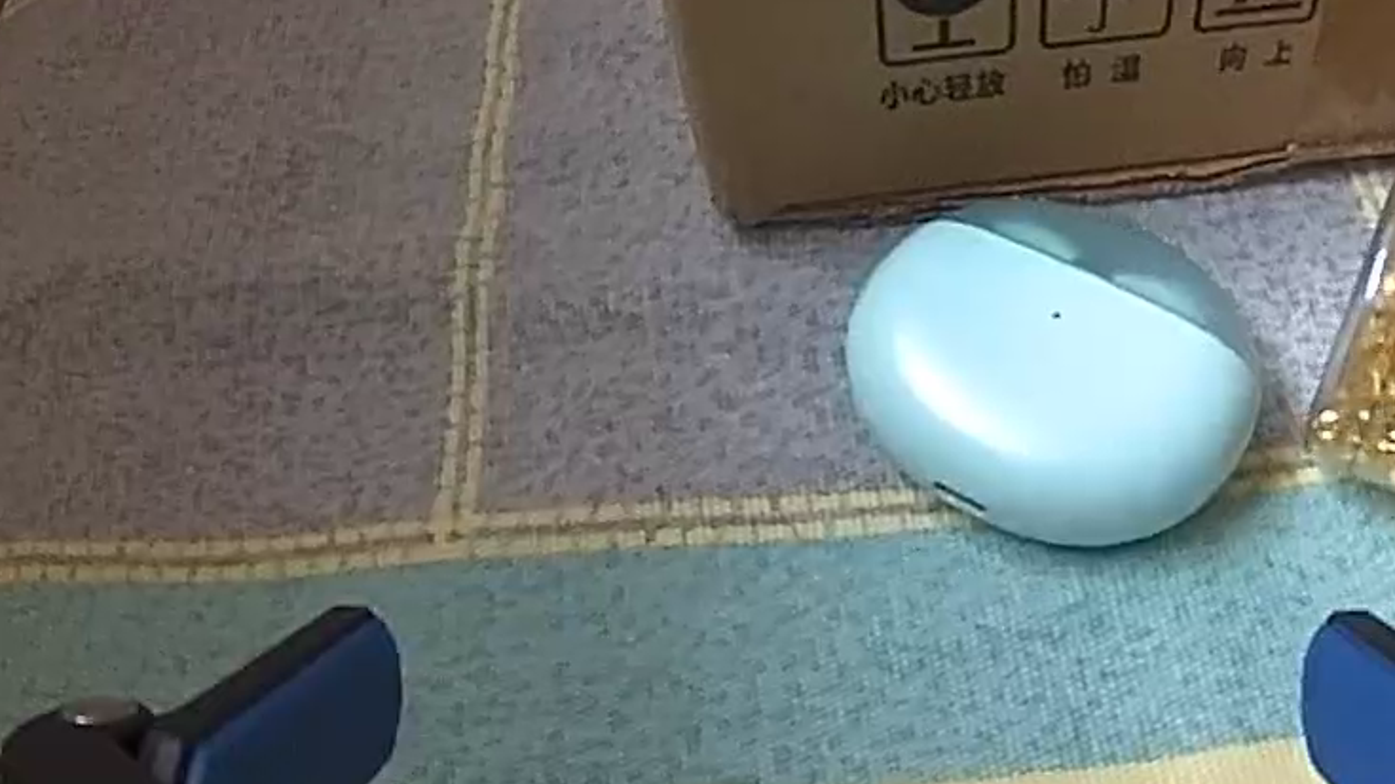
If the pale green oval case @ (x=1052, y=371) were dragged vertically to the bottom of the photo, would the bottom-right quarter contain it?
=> yes
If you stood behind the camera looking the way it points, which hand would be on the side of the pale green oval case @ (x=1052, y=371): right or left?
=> right
